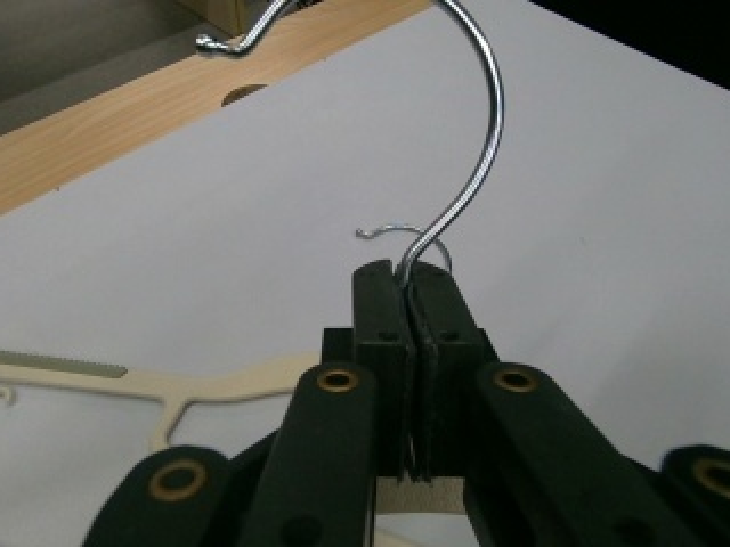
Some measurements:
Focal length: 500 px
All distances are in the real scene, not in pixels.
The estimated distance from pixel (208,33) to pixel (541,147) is 148.6 centimetres.
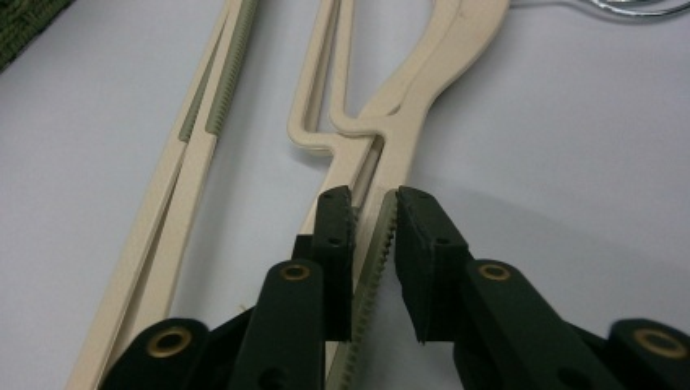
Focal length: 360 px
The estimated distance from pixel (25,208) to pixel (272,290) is 19.2 centimetres.
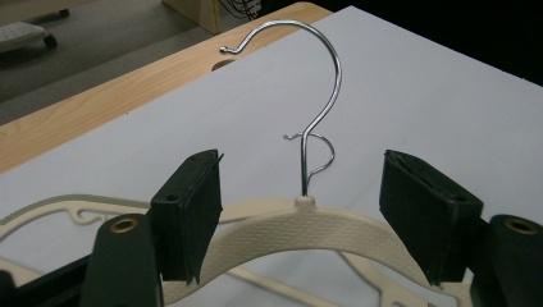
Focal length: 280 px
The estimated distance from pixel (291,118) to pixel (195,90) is 11.6 centimetres.
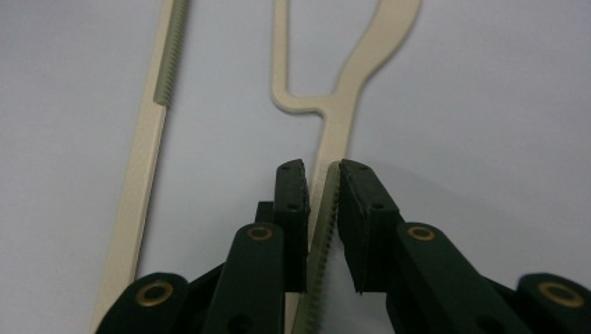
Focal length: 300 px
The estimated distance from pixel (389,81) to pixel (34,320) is 13.7 centimetres.
